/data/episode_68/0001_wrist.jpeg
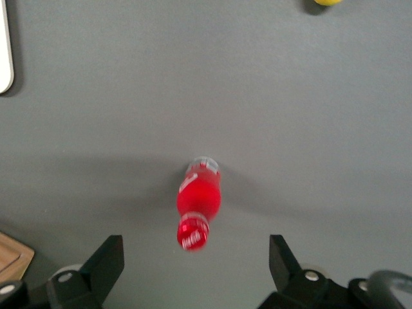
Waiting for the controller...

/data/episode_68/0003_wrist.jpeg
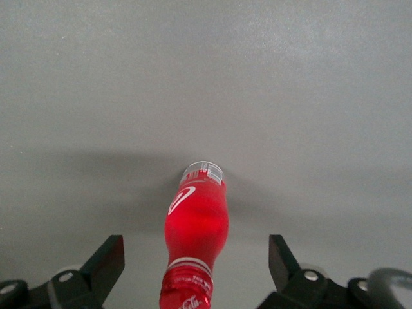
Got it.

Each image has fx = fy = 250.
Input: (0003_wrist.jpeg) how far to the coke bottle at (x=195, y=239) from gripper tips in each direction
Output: 2 mm to the right, 6 mm up and 10 mm back.
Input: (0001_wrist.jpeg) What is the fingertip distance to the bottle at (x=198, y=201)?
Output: 87 mm.
